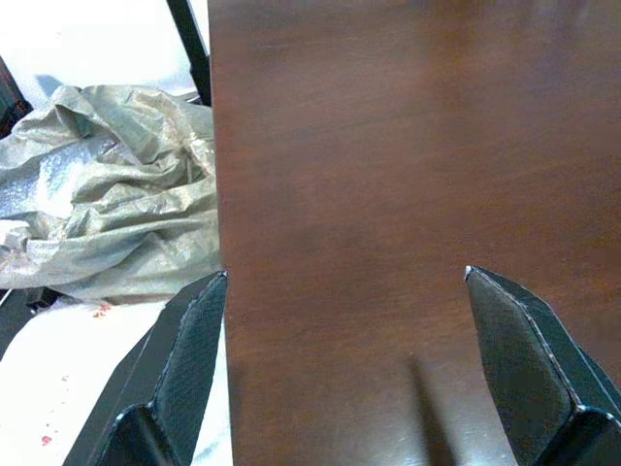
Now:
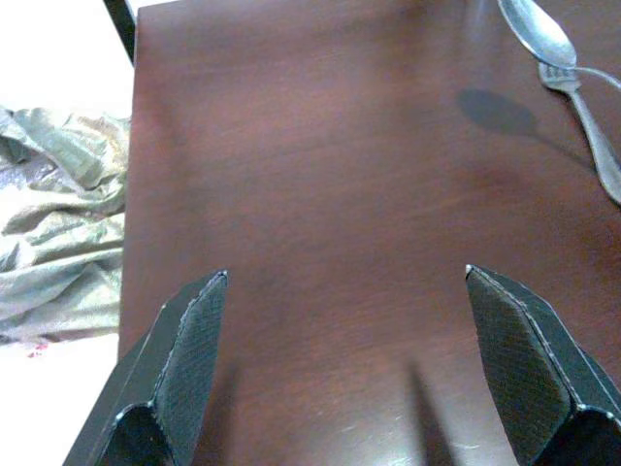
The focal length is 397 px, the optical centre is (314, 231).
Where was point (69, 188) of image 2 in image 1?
[129, 162]
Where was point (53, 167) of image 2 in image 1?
[115, 142]
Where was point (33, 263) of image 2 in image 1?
[101, 230]
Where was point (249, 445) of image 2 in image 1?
[354, 373]
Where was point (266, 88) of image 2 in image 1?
[339, 62]
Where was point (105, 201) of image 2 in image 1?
[164, 174]
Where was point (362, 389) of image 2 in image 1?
[455, 333]
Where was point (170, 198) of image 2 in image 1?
[257, 162]
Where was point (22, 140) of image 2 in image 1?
[90, 115]
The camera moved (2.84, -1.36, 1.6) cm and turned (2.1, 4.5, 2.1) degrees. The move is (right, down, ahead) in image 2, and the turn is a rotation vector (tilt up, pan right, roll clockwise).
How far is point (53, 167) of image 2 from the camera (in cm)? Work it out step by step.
Match in image 1: (115, 142)
Lens distortion: small
Without the rotation = (115, 142) rotated by (-2.1, -4.5, -2.1) degrees = (73, 162)
Parallax in x = 73 - 53 = 20 px
Pixels from centre = 73 - 314 = -241 px
Depth = (focal length * move right - pixels from centre * move ahead) / parallax = (397 * 2.84 - (-241) * 1.6) / 20 = (1127.48 - (-385.6)) / 20 = 1513.08 / 20 = 75.7 cm
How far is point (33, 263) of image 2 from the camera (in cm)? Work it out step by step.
Match in image 1: (101, 230)
Lens distortion: small
Without the rotation = (101, 230) rotated by (-2.1, -4.5, -2.1) degrees = (59, 254)
Parallax in x = 59 - 33 = 26 px
Pixels from centre = 59 - 314 = -255 px
Depth = (focal length * move right - pixels from centre * move ahead) / parallax = (397 * 2.84 - (-255) * 1.6) / 26 = (1127.48 - (-408)) / 26 = 1535.48 / 26 = 59.1 cm
